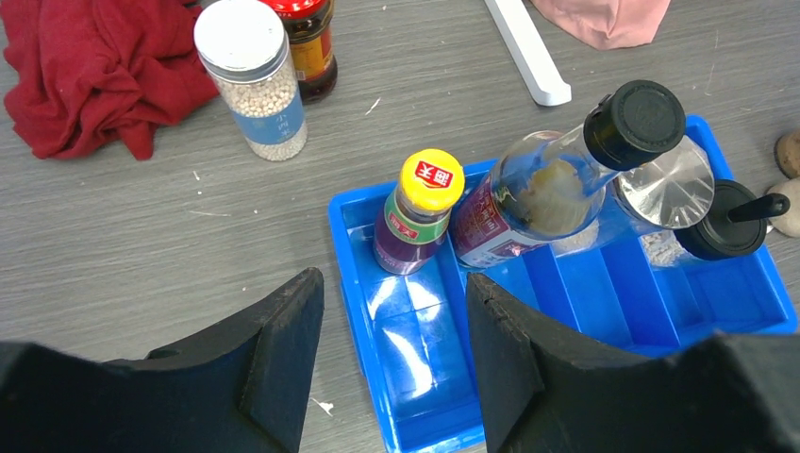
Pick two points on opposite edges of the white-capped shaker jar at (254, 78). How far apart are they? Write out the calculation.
Physical size ≈ 5.3 cm
Endpoints: (220, 91), (293, 65)
Size in the image = √((293 - 220)² + (91 - 65)²) = 77 px
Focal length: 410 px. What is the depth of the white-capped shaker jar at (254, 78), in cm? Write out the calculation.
Depth = focal length × physical size / size in the image = 410 × 5.3 / 77 = 28.2 cm
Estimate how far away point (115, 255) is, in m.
0.363
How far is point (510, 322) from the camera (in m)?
0.093
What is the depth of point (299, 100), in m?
0.339
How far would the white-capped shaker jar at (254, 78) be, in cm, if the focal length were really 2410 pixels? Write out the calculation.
Depth = focal length × physical size / size in the image = 2410 × 5.3 / 77 = 165.9 cm
